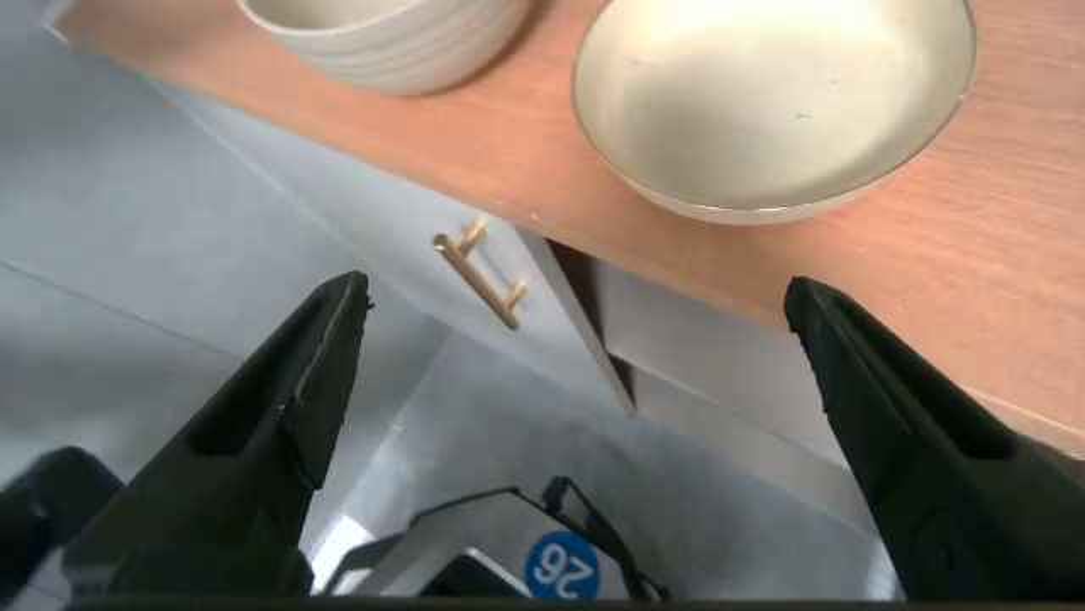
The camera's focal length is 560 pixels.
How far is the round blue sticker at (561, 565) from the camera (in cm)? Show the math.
Physical size ≈ 8.9 cm
Edge pixels: (526, 565), (597, 565)
Size in the image = 597 - 526 = 71 px
Distance = focal length * physical size / size in the image = 560 * 8.9 / 71 = 70.2 cm
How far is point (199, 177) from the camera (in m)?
0.51
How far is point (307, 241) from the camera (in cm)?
63.8
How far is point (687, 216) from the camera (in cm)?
20.4
